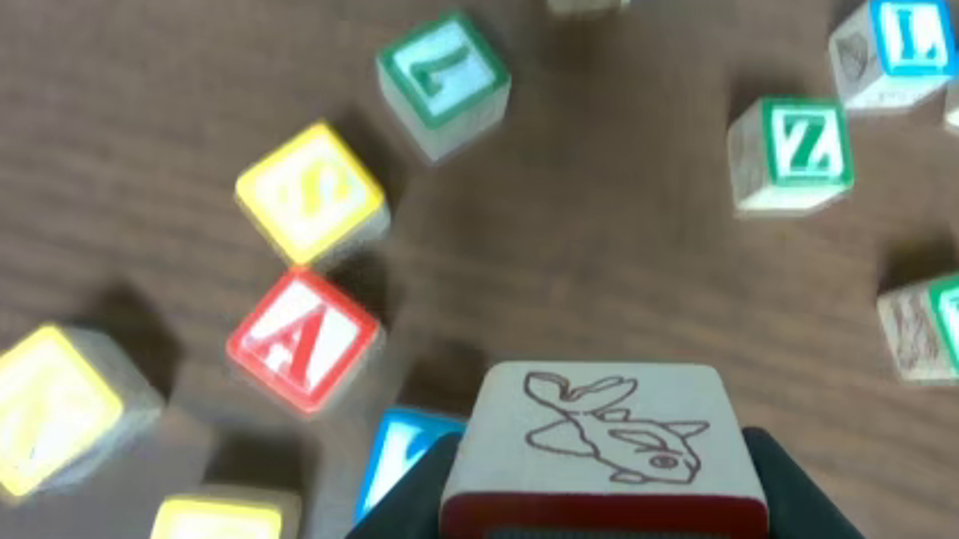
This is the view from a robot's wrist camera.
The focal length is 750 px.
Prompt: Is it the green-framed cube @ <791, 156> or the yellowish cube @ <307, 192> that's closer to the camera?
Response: yellowish cube

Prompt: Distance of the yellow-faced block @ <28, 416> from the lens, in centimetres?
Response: 18.0

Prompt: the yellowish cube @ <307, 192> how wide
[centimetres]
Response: 3.2

